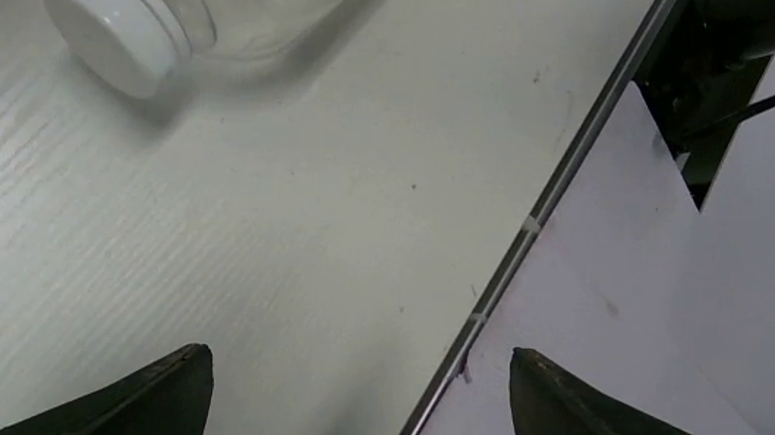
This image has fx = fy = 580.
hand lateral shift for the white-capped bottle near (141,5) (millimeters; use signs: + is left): 61
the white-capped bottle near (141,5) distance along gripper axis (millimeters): 81
